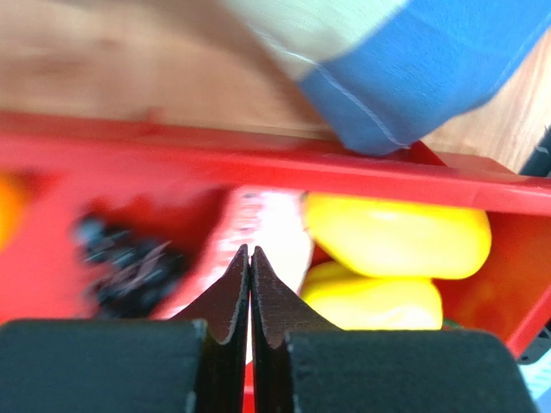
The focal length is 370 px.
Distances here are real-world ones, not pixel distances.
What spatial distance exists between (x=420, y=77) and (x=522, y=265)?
136mm

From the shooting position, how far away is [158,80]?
20.0 centimetres

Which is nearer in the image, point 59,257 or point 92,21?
point 92,21

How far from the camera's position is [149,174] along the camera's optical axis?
145 mm

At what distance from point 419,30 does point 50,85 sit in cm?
18.6

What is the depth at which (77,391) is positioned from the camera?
0.097 ft

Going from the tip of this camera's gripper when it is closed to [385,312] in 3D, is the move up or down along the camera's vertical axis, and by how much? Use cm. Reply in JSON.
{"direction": "down", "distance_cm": 4.1}

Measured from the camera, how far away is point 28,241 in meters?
0.245

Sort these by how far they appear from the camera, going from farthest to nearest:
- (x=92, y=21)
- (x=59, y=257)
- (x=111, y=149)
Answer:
(x=59, y=257), (x=92, y=21), (x=111, y=149)

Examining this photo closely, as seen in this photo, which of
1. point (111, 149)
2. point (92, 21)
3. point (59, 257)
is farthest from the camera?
point (59, 257)

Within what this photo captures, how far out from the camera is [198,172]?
0.146m

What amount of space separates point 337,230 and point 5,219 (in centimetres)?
17.7

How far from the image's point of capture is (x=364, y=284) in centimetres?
22.8

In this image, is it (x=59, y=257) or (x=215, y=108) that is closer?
(x=215, y=108)

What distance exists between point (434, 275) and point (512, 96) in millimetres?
112

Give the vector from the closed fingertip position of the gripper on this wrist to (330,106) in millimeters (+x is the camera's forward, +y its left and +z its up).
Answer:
(25, -35, 66)

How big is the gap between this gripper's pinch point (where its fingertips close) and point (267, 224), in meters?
0.059

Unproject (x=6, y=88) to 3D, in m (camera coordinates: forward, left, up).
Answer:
(0.195, 0.148, 0.065)

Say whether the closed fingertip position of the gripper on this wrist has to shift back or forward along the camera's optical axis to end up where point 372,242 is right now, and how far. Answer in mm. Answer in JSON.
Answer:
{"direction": "forward", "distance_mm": 52}

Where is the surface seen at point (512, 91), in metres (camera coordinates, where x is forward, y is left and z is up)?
(0.218, -0.134, 0.065)

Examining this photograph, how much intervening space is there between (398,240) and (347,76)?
9.2cm

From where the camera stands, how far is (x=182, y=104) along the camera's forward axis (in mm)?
208

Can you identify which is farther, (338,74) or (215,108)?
(215,108)

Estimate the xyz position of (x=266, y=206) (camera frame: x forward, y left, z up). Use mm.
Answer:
(204, 5, 0)

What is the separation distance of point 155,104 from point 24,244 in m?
0.140

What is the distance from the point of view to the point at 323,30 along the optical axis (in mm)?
126

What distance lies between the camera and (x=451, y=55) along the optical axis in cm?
13.2
